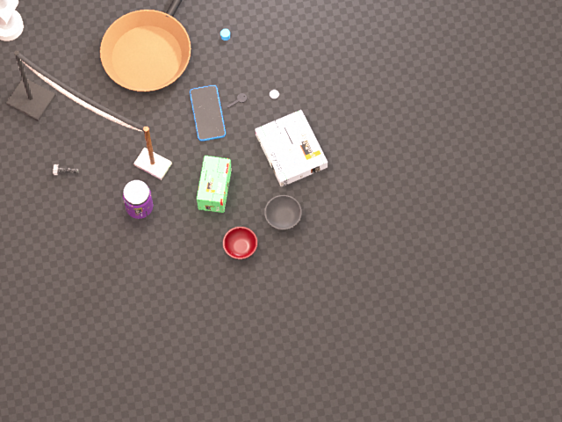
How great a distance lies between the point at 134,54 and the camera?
18.743ft

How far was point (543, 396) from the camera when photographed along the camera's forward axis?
210.04 inches

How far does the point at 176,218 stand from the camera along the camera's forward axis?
5537 millimetres

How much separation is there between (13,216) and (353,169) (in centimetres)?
89.0

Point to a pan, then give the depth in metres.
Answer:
(146,49), 5.718 metres

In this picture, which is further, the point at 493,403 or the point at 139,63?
the point at 139,63

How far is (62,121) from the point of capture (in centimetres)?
564.8

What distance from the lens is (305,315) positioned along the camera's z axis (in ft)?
17.814

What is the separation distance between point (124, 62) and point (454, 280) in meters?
1.060

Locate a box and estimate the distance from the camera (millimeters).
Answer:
(213, 184), 5493 millimeters

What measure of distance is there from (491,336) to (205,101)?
97.9 cm

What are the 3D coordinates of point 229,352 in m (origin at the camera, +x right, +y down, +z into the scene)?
(-0.129, 0.355, 5.397)

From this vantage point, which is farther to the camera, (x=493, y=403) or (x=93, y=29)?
(x=93, y=29)

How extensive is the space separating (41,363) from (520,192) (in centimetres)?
130.3

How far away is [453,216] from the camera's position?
5.521m

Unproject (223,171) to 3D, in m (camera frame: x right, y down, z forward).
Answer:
(-0.148, -0.100, 5.505)

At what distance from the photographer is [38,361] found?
5399mm

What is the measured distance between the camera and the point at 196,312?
5439mm
